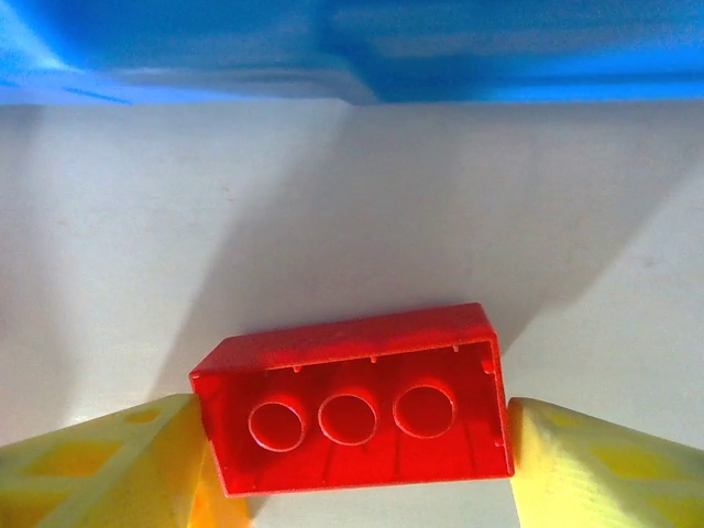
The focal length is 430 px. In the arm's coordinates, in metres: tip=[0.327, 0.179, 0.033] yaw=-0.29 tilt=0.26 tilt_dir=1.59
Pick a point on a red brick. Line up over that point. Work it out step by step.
Red brick: pixel (352, 402)
Where the gripper would land: (356, 418)
Offset right in the picture ≈ -0.001 m
Offset up in the picture ≈ 0.005 m
Picture right, in the arm's axes = (cos(yaw), sin(yaw)) = (cos(-0.29), sin(-0.29)) = (0.958, -0.286)
Picture up, in the arm's axes = (-sin(yaw), cos(yaw)) = (0.286, 0.958)
Move = offset right * picture right + offset up * picture up = -0.001 * (0.958, -0.286) + 0.005 * (0.286, 0.958) = (0.000, 0.005) m
New position = tip + move = (0.327, 0.179) + (0.000, 0.005) = (0.327, 0.184) m
Distance to move = sqrt(0.000^2 + 0.005^2) = 0.005 m
Lined up before the move (within 0.02 m)? 0.005 < 0.02, so yes
